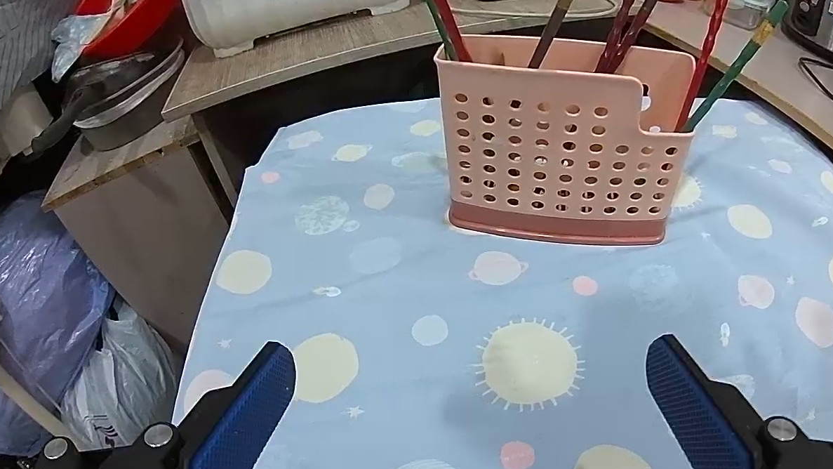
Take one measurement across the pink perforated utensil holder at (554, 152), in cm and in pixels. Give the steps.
Actual size ≈ 15.9 cm
Opposite edges: (554, 240), (567, 40)
Size in the image = √((567 − 554)² + (240 − 40)²) = 200 px
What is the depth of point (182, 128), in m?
0.580
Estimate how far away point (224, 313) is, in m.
0.294
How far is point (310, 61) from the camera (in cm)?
52.3
